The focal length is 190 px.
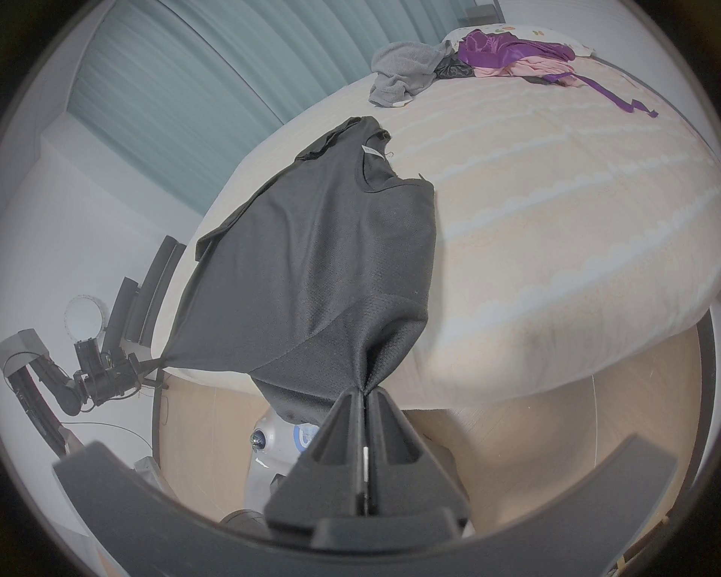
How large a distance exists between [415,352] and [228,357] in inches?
9.48

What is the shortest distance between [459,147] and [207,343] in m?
0.45

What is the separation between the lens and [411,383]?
0.415ft

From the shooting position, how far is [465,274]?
12.9 cm

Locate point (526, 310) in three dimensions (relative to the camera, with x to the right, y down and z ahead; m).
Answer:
(0.106, 0.013, 0.101)

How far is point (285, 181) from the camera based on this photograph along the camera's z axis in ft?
1.20

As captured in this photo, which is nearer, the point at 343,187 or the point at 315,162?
the point at 343,187

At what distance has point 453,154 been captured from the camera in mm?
183

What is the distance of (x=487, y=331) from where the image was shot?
0.11 metres

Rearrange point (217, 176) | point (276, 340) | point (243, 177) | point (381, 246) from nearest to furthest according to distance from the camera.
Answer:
1. point (381, 246)
2. point (276, 340)
3. point (243, 177)
4. point (217, 176)

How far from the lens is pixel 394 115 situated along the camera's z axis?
291 mm

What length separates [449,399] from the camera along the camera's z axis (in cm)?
11.9

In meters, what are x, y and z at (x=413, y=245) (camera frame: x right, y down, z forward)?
(0.041, -0.033, 0.142)

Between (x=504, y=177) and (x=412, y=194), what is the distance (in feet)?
0.30

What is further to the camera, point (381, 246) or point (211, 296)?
point (211, 296)

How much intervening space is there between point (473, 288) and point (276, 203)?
0.35 meters

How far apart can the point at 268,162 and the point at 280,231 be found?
0.51 meters

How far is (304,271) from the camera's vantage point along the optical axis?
0.19 meters

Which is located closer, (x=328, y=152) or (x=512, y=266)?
(x=512, y=266)

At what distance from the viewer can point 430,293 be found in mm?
134

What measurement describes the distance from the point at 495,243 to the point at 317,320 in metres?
0.16

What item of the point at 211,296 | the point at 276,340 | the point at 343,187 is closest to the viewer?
the point at 276,340

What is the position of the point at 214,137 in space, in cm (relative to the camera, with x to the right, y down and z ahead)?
(-126.9, -132.6, 117.6)
